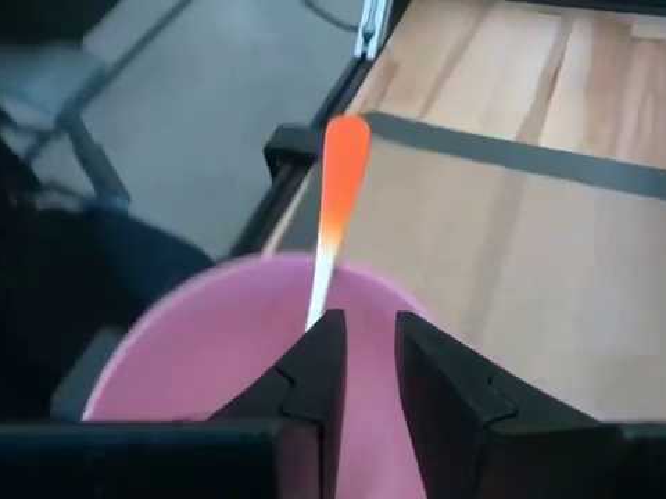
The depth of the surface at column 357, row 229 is 29.0 centimetres.
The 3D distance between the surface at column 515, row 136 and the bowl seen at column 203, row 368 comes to 25.4 centimetres.
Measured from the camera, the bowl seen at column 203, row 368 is 21.6 centimetres away.
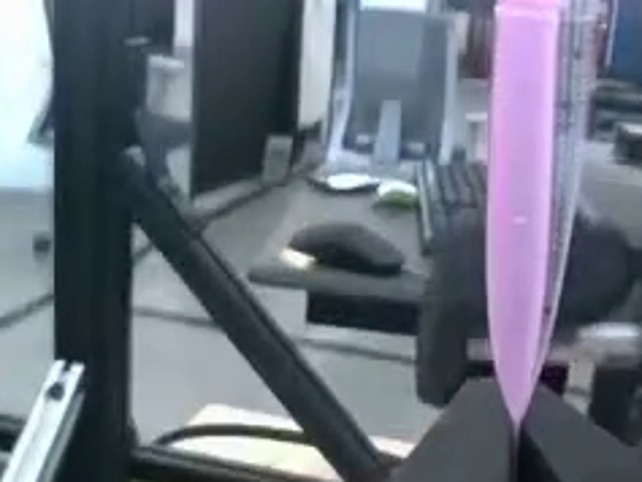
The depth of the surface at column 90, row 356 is 52.5 centimetres.
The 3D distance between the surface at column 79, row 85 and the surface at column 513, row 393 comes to 42.4 centimetres.
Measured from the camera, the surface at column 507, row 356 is 10.0 centimetres away.
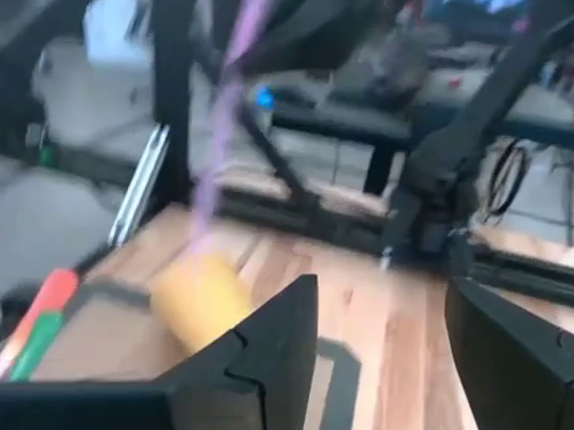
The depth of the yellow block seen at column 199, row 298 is 37.1 centimetres.
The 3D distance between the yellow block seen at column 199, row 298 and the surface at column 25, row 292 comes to 19.0 centimetres.
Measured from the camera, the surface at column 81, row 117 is 301.9 centimetres away.
